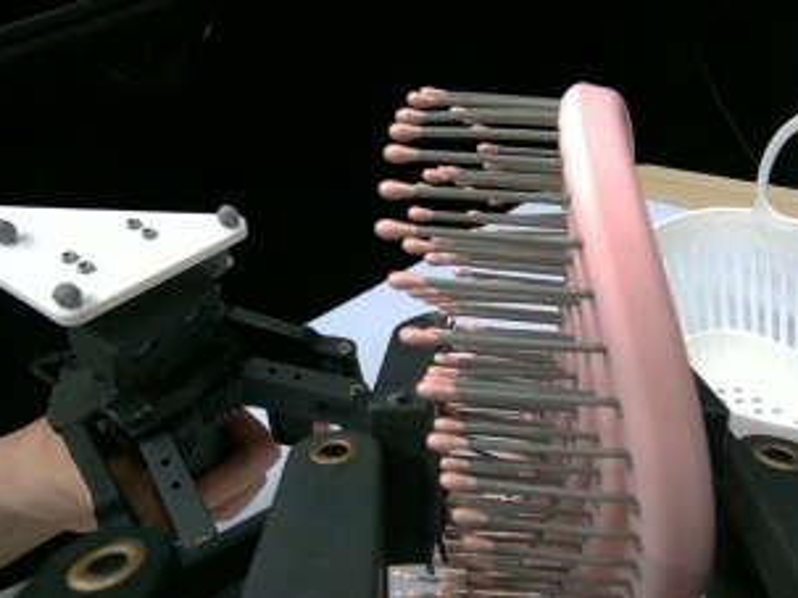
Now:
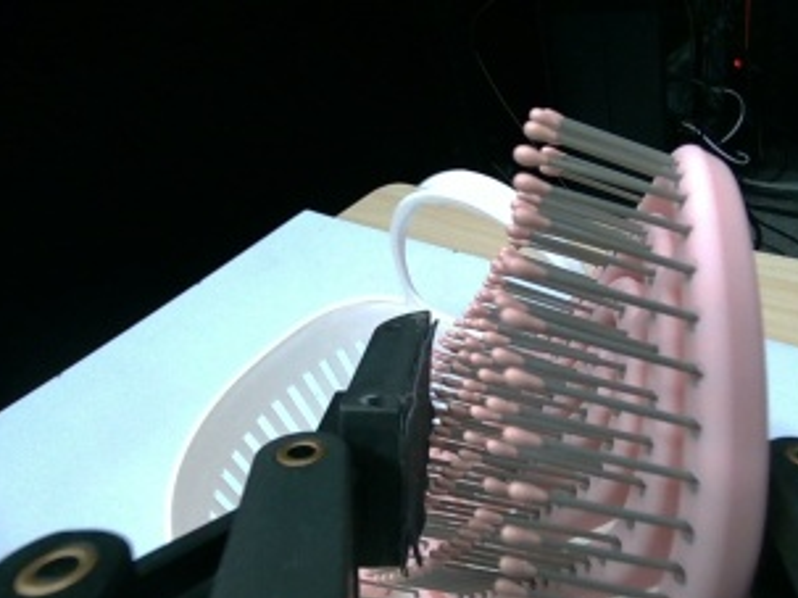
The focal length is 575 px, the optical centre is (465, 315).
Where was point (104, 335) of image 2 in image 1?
[345, 288]
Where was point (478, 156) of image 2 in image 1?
[685, 159]
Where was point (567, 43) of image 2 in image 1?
out of view
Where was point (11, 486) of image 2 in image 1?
hidden
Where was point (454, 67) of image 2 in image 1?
[675, 70]
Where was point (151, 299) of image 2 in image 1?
[384, 262]
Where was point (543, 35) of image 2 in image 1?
[777, 38]
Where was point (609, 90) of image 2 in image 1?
out of view
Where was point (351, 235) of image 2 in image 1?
hidden
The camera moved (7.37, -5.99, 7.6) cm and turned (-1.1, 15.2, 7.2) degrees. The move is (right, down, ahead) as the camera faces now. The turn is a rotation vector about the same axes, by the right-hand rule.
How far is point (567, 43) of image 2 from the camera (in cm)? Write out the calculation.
In image 1: out of view, so can't triangulate
Estimated depth ≈ 116.4 cm
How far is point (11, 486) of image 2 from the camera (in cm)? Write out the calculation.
In image 1: hidden, so can't triangulate
Estimated depth ≈ 34.5 cm
